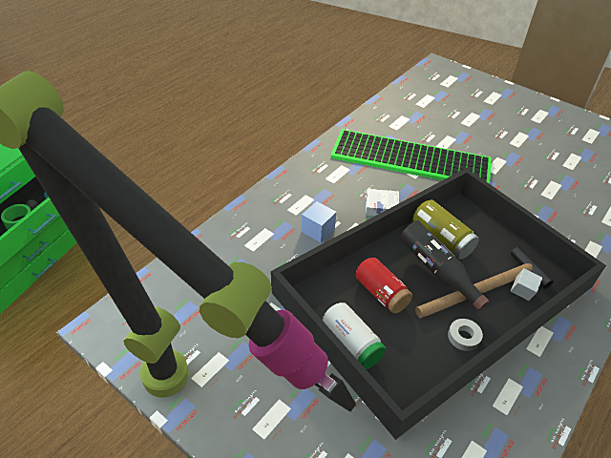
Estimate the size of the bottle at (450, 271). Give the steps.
Actual size ~ 23.1 cm
Edges: (406, 227), (484, 305)
Apparent size = sqrt((484 - 406)**2 + (305 - 227)**2) = 110 px
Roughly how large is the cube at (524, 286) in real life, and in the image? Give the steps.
Actual size ~ 5.7 cm
Edges: (520, 296), (532, 272)
Apparent size = sqrt((532 - 520)**2 + (296 - 272)**2) = 27 px
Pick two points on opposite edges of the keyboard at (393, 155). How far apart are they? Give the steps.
Actual size ~ 42.9 cm
Edges: (335, 144), (489, 173)
Apparent size = sqrt((489 - 335)**2 + (173 - 144)**2) = 157 px
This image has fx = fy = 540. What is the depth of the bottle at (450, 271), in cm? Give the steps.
Distance from the camera = focal length * actual size / apparent size = 540 * 23.1 / 110 = 113.4 cm
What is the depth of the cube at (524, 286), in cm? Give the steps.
Distance from the camera = focal length * actual size / apparent size = 540 * 5.7 / 27 = 114.0 cm
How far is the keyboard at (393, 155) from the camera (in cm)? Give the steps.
Distance from the camera = focal length * actual size / apparent size = 540 * 42.9 / 157 = 147.6 cm
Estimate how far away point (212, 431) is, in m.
0.967
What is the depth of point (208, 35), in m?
3.554
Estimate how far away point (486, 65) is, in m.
3.365
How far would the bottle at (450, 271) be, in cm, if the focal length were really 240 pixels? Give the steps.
Distance from the camera = focal length * actual size / apparent size = 240 * 23.1 / 110 = 50.4 cm
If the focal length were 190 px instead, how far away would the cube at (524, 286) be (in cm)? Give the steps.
Distance from the camera = focal length * actual size / apparent size = 190 * 5.7 / 27 = 40.1 cm
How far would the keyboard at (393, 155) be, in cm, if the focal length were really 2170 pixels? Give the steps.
Distance from the camera = focal length * actual size / apparent size = 2170 * 42.9 / 157 = 592.9 cm
